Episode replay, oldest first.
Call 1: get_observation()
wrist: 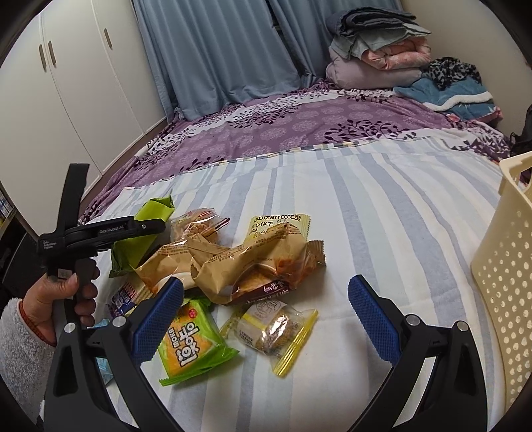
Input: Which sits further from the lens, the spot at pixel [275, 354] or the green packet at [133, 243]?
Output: The green packet at [133, 243]
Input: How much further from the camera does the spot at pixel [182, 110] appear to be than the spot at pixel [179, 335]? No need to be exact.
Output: About 110 cm
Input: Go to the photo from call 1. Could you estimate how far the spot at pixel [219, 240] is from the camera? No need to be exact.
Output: About 25 cm
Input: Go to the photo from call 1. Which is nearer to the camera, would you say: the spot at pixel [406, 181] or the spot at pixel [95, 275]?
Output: The spot at pixel [95, 275]
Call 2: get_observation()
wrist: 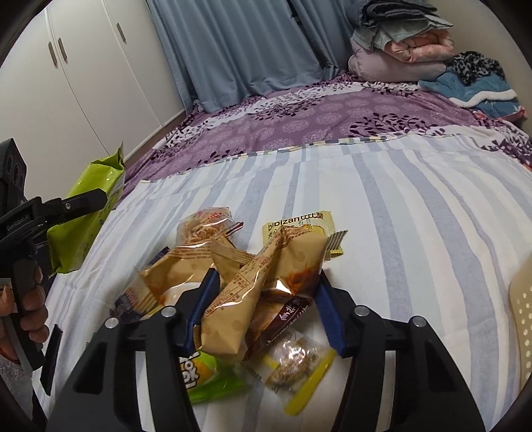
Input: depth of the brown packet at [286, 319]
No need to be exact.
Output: About 11 cm
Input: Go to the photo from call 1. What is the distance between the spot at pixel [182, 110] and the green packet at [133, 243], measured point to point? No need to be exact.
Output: About 139 cm
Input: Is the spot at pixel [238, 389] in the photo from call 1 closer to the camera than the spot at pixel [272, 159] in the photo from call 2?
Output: Yes
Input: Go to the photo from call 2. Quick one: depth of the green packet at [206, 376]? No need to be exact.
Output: About 10 cm
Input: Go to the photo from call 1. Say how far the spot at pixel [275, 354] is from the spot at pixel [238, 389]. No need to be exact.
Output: About 5 cm
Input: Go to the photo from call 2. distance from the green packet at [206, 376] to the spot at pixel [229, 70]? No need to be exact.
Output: About 143 cm
